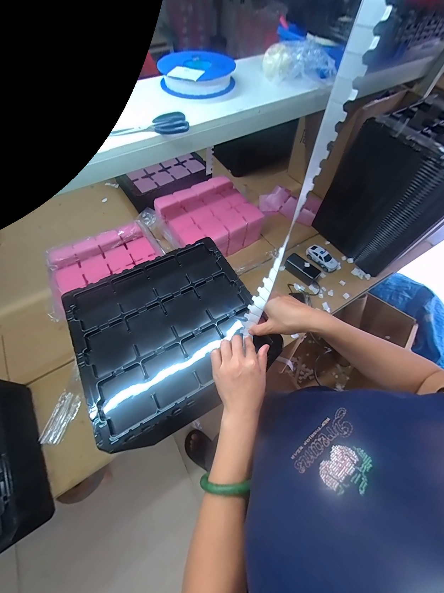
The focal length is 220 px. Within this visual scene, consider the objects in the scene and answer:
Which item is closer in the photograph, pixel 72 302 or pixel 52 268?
pixel 72 302

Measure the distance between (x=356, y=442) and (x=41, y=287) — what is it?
1037 millimetres

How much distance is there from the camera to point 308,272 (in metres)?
0.814

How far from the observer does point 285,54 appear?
564 mm

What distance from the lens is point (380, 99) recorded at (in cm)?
73.8

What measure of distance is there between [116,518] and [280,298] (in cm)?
146.4

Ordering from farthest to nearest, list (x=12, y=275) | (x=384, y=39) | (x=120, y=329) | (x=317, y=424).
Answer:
(x=12, y=275) → (x=384, y=39) → (x=120, y=329) → (x=317, y=424)

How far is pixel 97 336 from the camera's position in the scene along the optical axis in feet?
1.487

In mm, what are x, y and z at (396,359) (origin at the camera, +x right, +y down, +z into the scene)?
(279, 101, 360)

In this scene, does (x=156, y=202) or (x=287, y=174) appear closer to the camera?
(x=156, y=202)

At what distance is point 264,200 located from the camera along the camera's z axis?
979 mm

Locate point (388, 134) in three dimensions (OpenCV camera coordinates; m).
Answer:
(0.434, -0.422, 0.588)

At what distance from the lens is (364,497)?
0.197 m

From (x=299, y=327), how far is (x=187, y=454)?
112.6cm

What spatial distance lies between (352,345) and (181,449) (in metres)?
1.133

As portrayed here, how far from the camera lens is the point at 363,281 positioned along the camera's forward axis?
83.4 cm

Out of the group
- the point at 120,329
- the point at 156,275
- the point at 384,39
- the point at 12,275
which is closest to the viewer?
the point at 120,329

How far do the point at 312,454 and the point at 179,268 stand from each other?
1.414 ft

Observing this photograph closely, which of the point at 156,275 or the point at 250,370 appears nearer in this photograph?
the point at 250,370

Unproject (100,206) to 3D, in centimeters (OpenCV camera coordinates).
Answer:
(-52.6, -39.2, 97.7)

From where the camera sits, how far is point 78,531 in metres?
1.058

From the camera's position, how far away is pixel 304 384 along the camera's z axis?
4.318 feet

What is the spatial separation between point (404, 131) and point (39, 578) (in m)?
2.070
